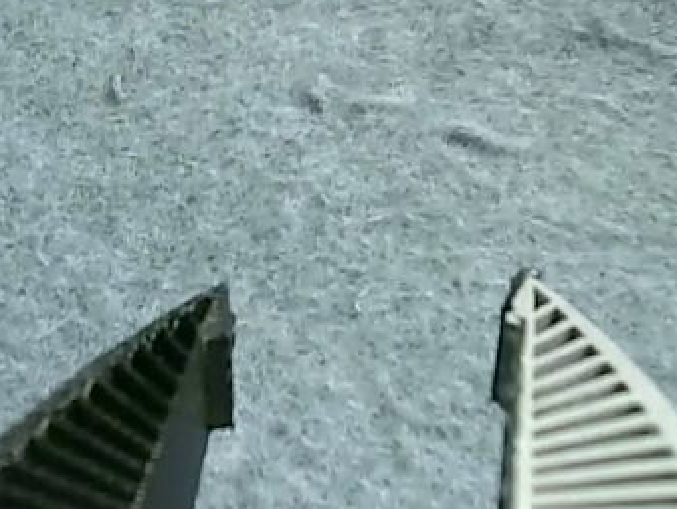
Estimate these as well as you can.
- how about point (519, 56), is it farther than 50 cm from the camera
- No.
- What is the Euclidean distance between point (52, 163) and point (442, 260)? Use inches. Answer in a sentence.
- In the real scene, point (52, 163) and point (442, 260) are separated by 3.5 in, point to point.
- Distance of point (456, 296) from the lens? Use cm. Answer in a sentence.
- In camera coordinates, point (456, 296) has a depth of 18.6 cm.
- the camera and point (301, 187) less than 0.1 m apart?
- No.
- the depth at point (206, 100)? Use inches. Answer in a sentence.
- In this image, the depth of point (206, 100) is roughly 7.9 in.
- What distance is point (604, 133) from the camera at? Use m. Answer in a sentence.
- In camera coordinates, point (604, 133) has a depth of 0.199 m.
